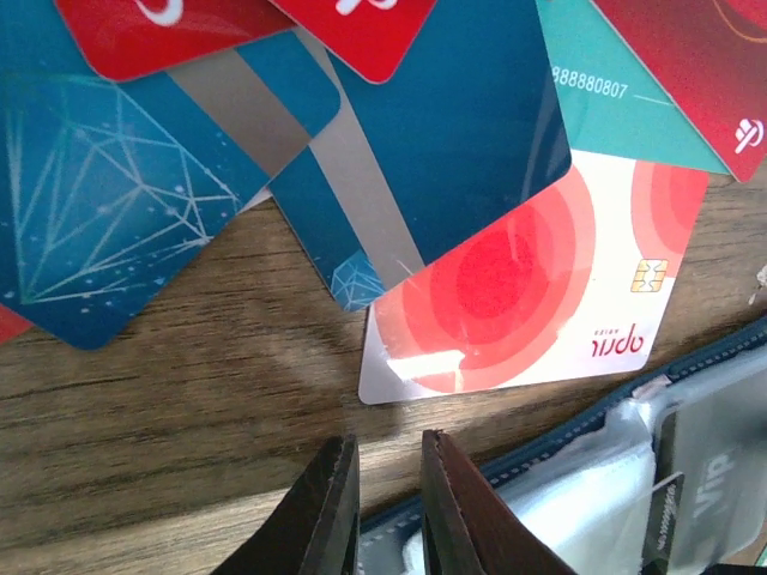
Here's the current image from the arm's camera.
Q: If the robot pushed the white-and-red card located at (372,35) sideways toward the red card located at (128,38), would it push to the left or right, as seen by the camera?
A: left
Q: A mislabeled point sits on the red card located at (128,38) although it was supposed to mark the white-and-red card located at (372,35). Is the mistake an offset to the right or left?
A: left
